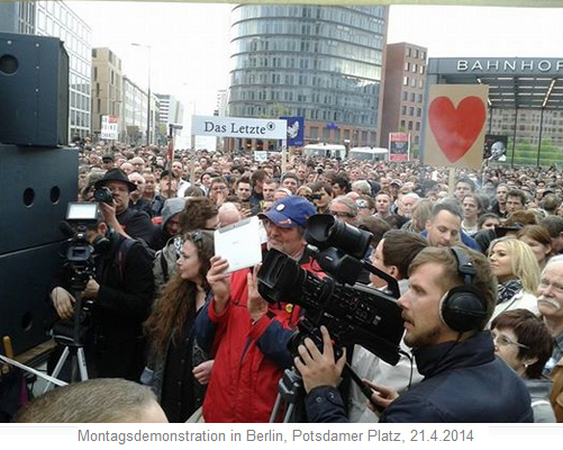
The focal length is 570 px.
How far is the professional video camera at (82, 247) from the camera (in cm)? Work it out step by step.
Edges: (81, 202), (75, 292)
Physical size ≈ 37.8 cm
Size in pixels = √((81 - 75)² + (292 - 202)²) = 90 px
Distance from the camera = focal length · physical size / size in pixels = 570 · 37.8 / 90 = 239.4 cm
